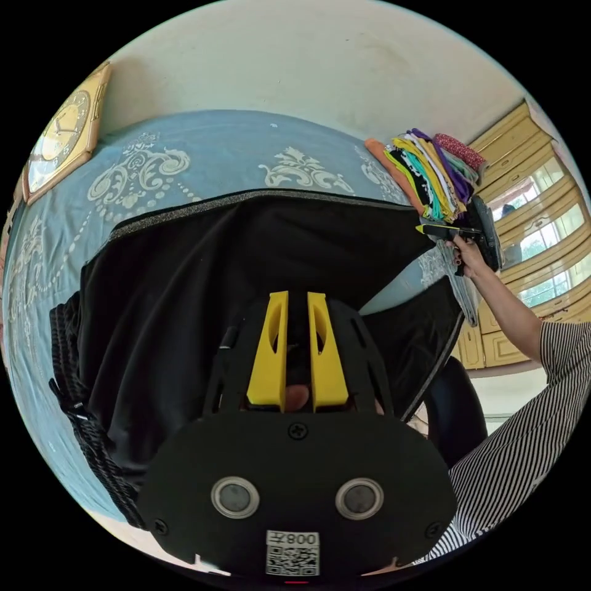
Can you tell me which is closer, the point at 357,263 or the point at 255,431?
the point at 255,431

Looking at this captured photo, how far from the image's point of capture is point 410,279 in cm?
38.6

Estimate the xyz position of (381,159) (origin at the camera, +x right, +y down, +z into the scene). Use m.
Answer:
(0.366, -0.617, 0.554)

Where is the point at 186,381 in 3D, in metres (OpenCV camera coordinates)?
(-0.126, 0.091, 0.158)

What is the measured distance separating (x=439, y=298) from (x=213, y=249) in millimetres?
591

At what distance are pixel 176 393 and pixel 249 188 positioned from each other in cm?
34.1

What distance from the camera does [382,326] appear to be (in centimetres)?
29.5

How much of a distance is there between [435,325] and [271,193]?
497 millimetres

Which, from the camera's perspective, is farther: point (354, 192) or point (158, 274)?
point (354, 192)

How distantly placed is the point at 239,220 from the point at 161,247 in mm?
122

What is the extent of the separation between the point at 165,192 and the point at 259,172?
19.0cm

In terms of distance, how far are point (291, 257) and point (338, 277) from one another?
8.6 centimetres

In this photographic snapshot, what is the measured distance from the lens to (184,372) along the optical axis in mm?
161

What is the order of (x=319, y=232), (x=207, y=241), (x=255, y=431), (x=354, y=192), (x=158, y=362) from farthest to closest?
(x=354, y=192) > (x=319, y=232) > (x=207, y=241) > (x=158, y=362) > (x=255, y=431)

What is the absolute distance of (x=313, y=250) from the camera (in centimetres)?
28.0

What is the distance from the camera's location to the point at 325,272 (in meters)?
0.278

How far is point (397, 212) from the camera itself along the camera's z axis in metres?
0.462

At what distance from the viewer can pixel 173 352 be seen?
16.2cm

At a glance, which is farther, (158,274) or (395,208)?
(395,208)

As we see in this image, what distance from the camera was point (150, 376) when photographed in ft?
0.467

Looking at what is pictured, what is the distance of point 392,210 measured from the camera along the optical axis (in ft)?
1.480

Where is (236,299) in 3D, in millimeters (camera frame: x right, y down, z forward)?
(-78, -1, 210)

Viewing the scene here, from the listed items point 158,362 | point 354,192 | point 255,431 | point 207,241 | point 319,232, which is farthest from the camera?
point 354,192
